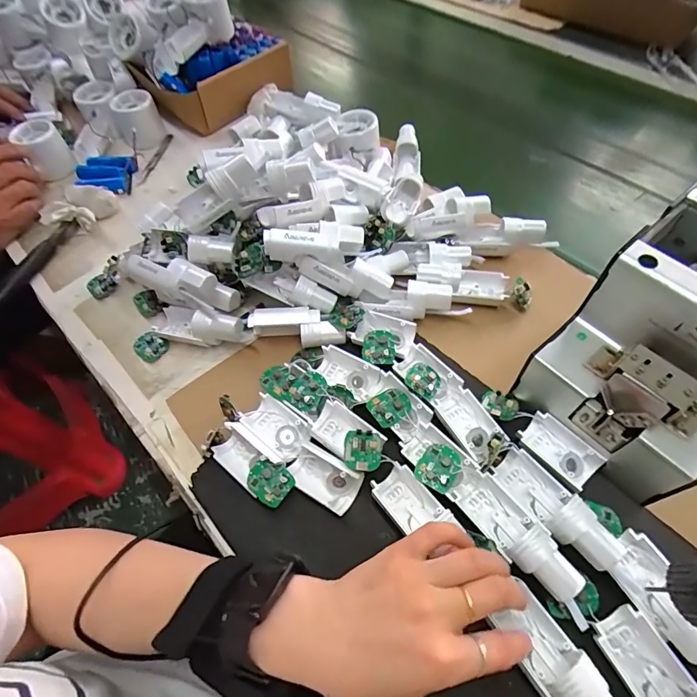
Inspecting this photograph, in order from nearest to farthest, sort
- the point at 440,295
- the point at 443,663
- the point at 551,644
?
the point at 443,663 < the point at 551,644 < the point at 440,295

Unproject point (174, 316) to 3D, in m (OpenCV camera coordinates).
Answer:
(-0.181, -0.034, 0.442)

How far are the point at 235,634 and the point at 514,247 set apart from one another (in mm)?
420

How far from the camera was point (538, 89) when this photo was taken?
3.046 ft

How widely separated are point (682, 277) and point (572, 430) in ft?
0.427

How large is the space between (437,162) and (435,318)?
534mm

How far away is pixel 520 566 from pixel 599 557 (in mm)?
50

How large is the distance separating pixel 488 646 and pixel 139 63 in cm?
79.2

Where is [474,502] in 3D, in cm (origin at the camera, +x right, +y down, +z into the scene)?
(9.6, 11.8, 32.5)

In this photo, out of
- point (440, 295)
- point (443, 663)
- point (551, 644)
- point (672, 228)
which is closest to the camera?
point (443, 663)

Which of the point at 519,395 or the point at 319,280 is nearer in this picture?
the point at 519,395

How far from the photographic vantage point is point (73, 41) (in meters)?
0.641

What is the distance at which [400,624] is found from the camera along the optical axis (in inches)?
8.75

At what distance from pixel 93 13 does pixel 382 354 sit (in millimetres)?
724

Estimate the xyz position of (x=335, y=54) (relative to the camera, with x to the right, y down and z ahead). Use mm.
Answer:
(-24, -551, 797)

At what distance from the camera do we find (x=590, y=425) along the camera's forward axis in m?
0.311

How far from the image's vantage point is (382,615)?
22.9 centimetres

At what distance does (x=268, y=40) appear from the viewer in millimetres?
638

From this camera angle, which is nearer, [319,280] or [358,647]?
[358,647]

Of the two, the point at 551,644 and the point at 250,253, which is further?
the point at 250,253

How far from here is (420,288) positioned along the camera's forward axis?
1.352ft

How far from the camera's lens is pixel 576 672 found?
240mm

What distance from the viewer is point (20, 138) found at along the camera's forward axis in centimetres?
56.9
